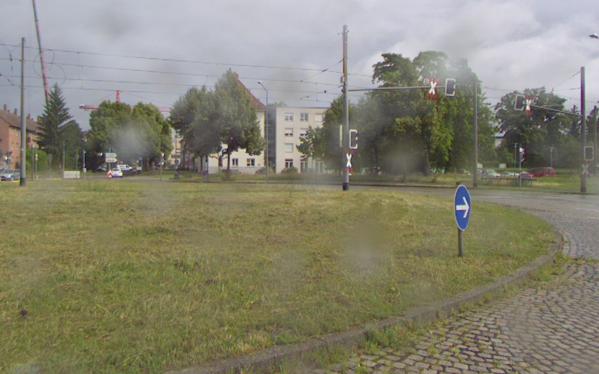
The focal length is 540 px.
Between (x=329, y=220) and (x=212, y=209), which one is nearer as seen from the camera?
(x=329, y=220)

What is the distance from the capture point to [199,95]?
70637 millimetres

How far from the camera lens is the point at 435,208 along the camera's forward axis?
1514 centimetres

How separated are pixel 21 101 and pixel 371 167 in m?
47.8

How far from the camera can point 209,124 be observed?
60.7 m

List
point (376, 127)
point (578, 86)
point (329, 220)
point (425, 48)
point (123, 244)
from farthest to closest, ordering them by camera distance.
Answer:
point (425, 48)
point (376, 127)
point (578, 86)
point (329, 220)
point (123, 244)

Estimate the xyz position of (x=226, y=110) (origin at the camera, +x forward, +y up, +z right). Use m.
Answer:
(57.47, 7.85, -7.88)

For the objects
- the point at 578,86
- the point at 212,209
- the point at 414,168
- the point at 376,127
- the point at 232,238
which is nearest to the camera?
the point at 232,238

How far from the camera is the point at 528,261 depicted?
24.6 ft

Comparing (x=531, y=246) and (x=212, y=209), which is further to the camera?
(x=212, y=209)

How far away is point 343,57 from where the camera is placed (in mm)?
29462

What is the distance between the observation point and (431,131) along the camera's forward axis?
171 ft

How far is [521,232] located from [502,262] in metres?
3.17

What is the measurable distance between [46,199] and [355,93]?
6003 centimetres

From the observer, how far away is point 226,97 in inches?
2297

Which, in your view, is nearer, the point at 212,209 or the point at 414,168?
the point at 212,209

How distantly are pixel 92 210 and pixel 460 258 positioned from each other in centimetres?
744

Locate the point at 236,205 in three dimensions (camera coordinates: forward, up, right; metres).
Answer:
(13.22, -0.44, -1.56)

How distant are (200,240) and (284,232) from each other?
141cm

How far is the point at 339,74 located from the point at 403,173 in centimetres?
3330

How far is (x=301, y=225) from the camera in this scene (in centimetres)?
1009

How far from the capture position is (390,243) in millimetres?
8181

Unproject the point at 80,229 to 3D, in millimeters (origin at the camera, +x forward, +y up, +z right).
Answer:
(8639, -681, -3608)
